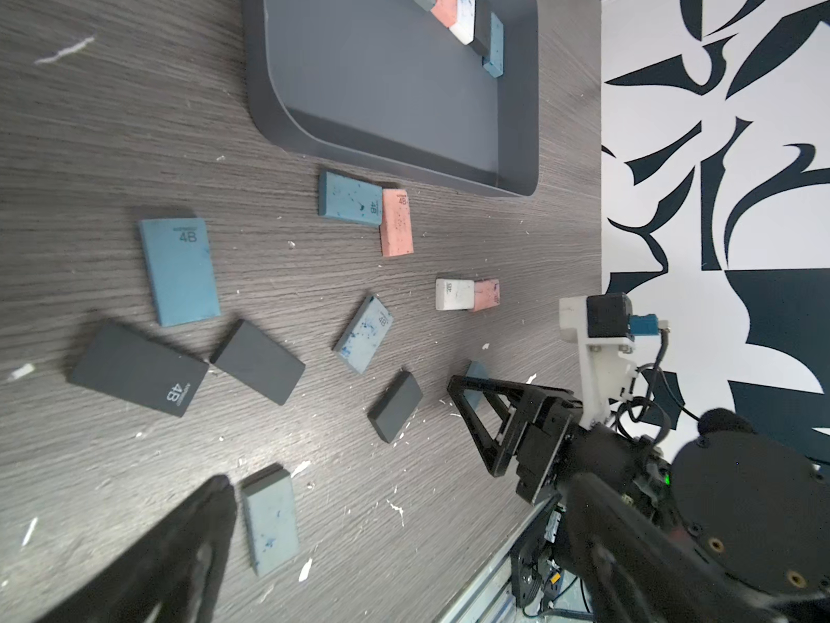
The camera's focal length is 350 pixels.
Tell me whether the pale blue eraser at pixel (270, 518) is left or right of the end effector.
left

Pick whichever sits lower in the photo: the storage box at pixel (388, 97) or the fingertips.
the fingertips

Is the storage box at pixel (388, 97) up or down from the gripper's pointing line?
up

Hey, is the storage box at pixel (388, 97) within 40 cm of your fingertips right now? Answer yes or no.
yes

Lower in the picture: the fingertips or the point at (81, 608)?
the point at (81, 608)

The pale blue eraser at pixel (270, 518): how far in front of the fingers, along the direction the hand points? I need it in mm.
56 mm

